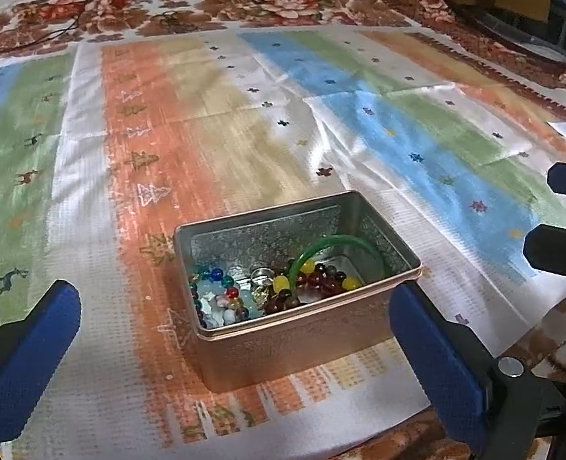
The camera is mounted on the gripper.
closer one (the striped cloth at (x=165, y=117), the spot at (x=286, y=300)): spot at (x=286, y=300)
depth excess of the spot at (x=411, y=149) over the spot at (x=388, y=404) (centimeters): 25.2
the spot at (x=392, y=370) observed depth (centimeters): 24.4
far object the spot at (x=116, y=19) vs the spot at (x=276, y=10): spot at (x=276, y=10)
